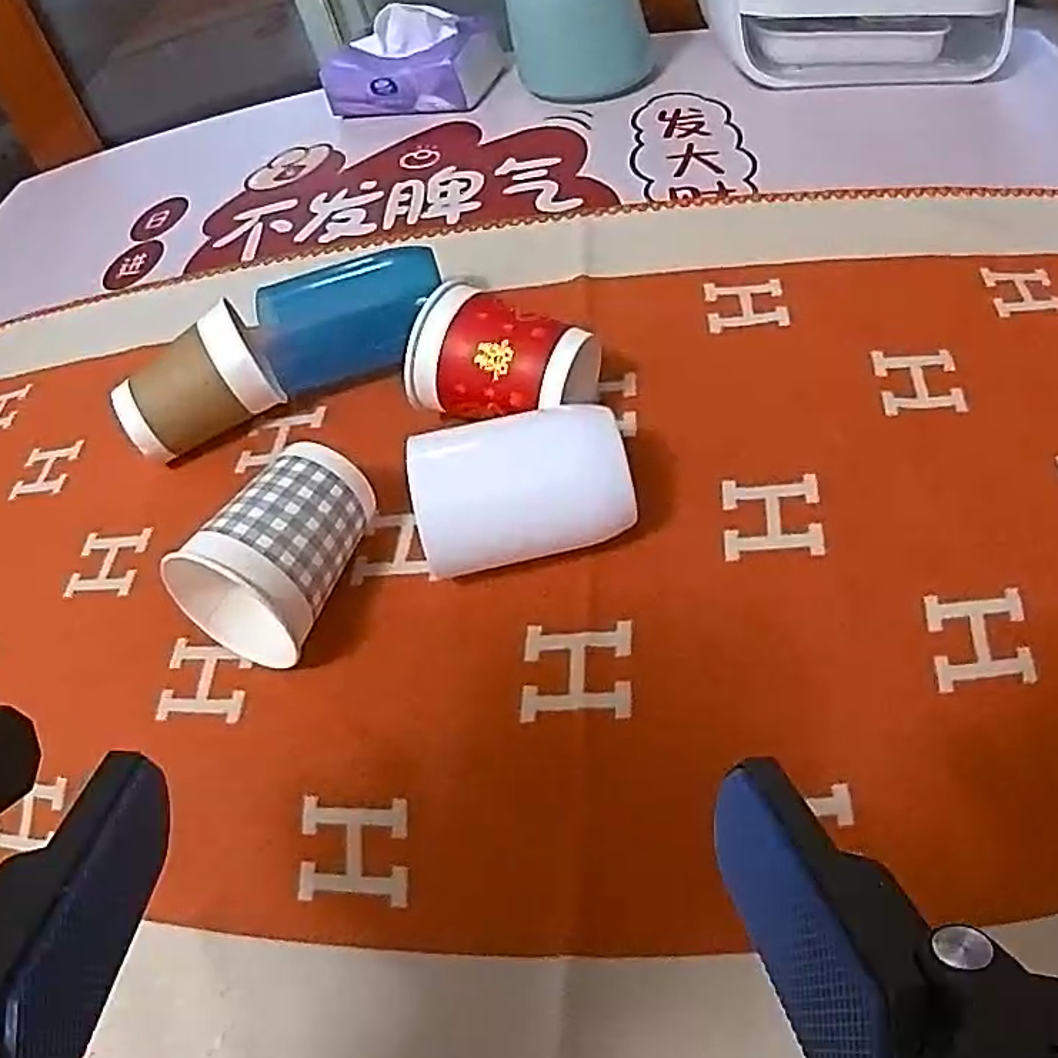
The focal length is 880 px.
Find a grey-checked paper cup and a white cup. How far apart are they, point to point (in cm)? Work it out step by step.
Grey-checked paper cup: pixel (256, 577), depth ≈ 36.8 cm
White cup: pixel (517, 487), depth ≈ 37.5 cm
Offset in the image plane ≈ 11.8 cm
Depth offset = 37.5 - 36.8 = 0.7 cm
Distance = √(offset in the image plane² + depth offset²) = √(11.8² + 0.7²) = 11.8 cm
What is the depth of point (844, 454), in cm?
39.9
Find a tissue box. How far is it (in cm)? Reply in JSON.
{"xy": [446, 74], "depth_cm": 68.4}
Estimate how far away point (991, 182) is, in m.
0.495
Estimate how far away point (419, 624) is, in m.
0.408
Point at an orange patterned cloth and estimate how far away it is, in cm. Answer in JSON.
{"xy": [1025, 531], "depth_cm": 34.5}
